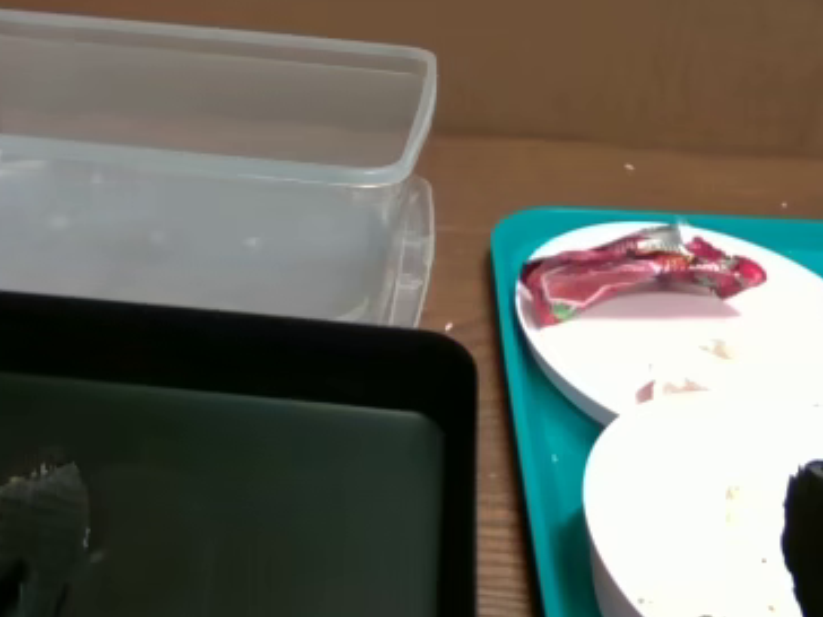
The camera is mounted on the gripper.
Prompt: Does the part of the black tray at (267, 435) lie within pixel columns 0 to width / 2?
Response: Yes

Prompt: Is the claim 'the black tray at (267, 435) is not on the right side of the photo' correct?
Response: Yes

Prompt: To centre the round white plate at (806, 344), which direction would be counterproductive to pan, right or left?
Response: Left

